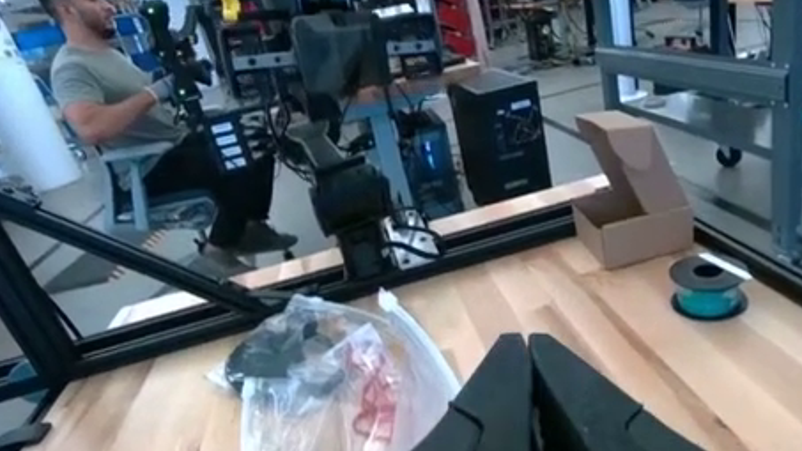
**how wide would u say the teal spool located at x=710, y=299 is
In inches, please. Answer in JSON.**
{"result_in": 2.1}

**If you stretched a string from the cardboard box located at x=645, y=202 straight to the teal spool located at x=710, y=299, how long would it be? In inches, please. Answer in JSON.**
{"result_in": 5.5}

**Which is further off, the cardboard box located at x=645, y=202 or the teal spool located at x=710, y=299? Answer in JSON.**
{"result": "cardboard box"}

